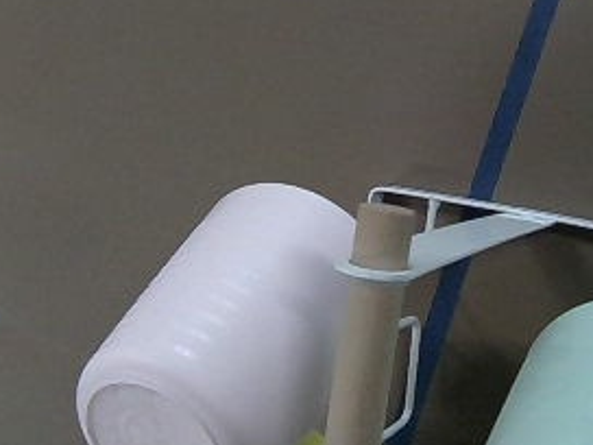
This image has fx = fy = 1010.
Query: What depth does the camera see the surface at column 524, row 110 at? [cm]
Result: 38.6 centimetres.
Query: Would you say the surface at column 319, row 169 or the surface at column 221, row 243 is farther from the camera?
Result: The surface at column 319, row 169.
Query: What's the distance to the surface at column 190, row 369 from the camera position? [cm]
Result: 27.9 centimetres.
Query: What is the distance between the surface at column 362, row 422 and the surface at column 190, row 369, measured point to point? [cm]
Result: 5.8 centimetres.
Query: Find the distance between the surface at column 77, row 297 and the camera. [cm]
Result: 49.7 centimetres.
